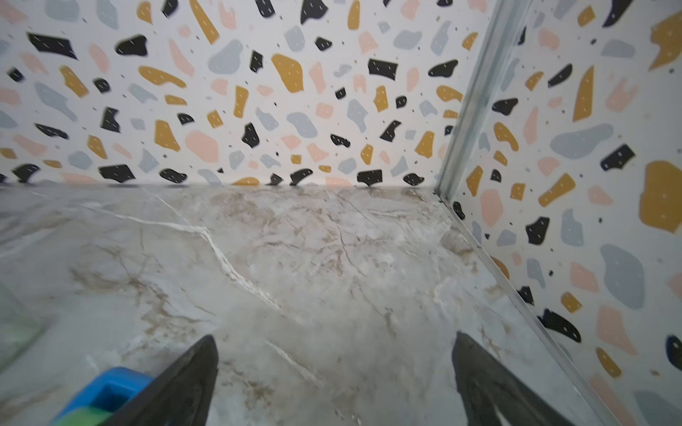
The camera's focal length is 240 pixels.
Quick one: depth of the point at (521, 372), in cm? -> 23.7cm
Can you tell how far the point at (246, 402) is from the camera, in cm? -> 20.1cm
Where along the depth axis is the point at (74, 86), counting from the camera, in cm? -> 37.5cm
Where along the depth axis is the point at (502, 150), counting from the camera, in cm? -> 40.0cm
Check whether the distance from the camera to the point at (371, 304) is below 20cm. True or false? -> false
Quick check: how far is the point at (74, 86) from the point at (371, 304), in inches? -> 21.5in
